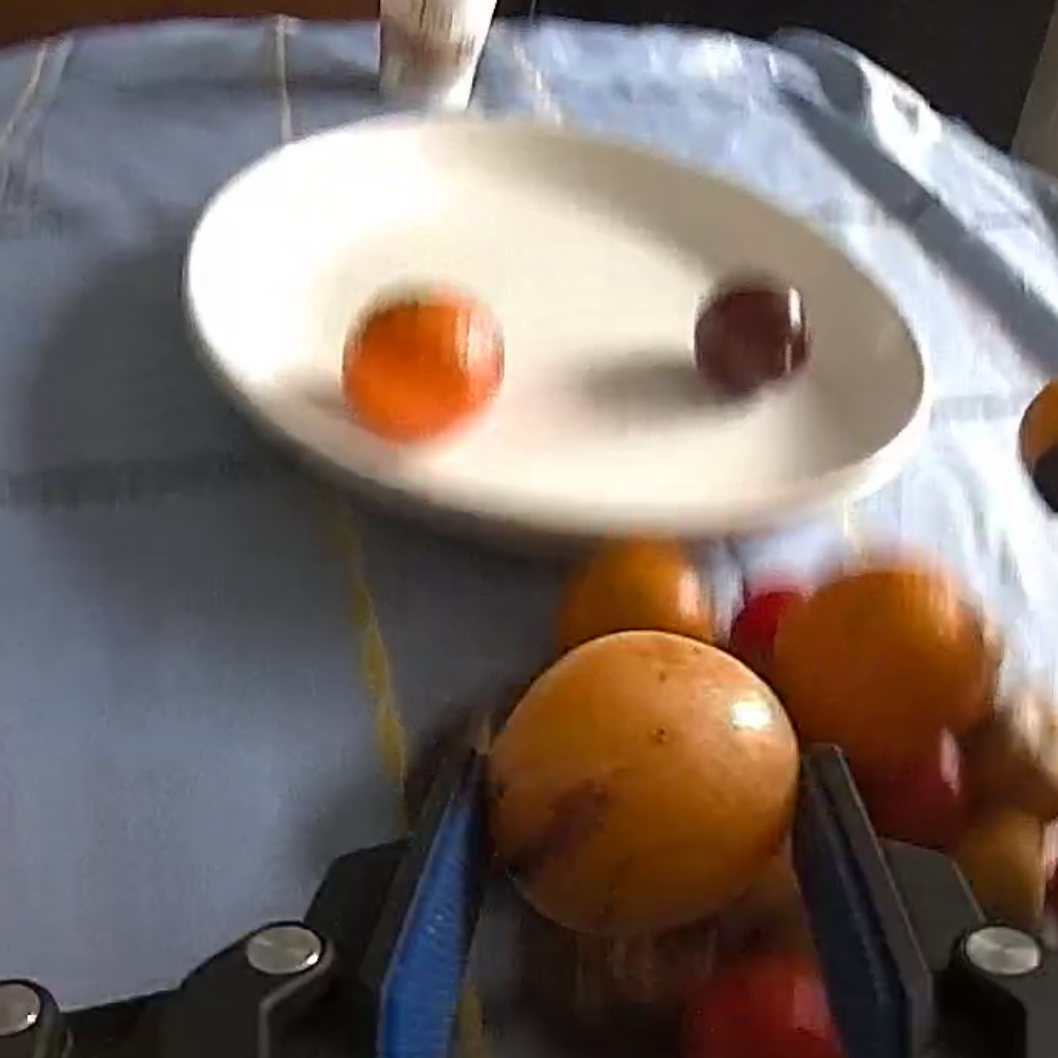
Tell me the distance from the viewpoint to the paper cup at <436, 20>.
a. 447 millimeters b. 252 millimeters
a.
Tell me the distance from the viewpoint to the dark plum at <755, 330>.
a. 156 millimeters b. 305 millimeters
b.
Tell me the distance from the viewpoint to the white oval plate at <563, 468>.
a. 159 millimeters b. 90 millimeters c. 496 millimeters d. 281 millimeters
d.
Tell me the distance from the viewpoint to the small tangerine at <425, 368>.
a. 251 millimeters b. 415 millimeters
a.
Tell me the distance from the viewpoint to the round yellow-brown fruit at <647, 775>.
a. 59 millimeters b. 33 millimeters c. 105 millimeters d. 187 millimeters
c.
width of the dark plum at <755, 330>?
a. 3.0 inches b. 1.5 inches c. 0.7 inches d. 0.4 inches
b.
